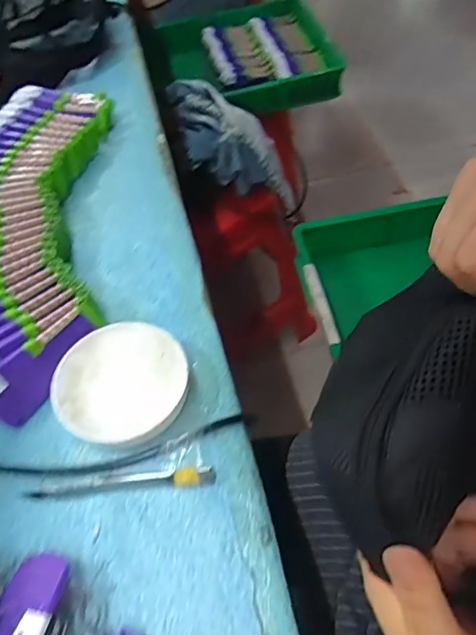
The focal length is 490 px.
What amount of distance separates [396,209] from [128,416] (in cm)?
60.7

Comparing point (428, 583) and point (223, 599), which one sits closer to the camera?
point (428, 583)

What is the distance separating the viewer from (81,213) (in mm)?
547

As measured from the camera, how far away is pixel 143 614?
1.069ft

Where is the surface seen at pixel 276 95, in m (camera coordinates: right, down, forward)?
(0.086, -0.493, 1.093)

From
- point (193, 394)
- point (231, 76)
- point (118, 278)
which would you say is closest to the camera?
point (193, 394)

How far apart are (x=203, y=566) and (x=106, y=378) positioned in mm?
163

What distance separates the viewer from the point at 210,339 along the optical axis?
0.447 meters

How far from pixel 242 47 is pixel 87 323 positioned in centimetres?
102.7

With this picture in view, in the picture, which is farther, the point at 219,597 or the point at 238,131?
the point at 238,131

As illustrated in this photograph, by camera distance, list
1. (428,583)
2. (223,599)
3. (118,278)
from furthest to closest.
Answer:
(118,278) → (223,599) → (428,583)

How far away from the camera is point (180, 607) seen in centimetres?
32.8

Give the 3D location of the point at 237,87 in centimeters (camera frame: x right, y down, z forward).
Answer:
(-0.1, -51.1, 109.3)

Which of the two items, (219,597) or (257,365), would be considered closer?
(219,597)

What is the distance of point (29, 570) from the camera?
335 mm

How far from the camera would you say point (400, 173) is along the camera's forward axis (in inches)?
60.92

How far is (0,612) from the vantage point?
1.012ft

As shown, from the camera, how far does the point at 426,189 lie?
1.572 metres

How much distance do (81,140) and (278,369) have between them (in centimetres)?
76.5

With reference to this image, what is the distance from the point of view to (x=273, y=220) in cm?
91.4

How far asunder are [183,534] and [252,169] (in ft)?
2.126

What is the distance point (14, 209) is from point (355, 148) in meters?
1.437

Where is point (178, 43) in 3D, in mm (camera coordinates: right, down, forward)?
(-153, -704, 1260)
